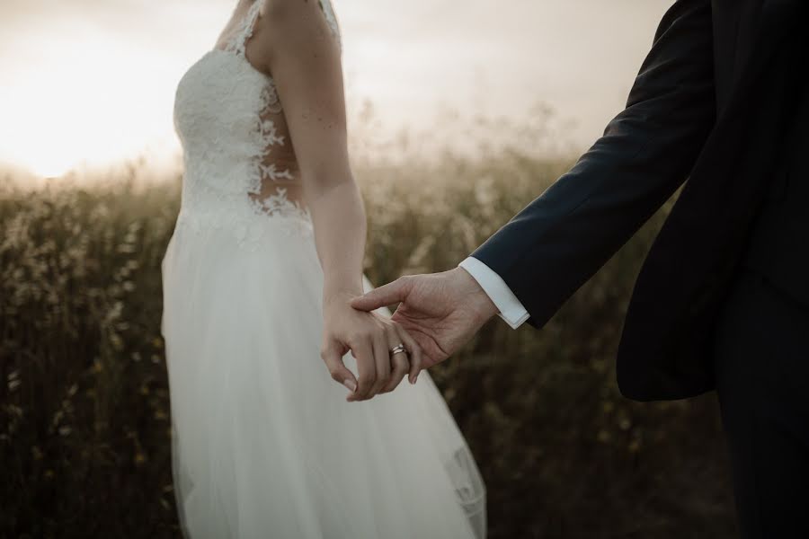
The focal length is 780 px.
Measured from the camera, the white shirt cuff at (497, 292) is 77.0 centimetres away.
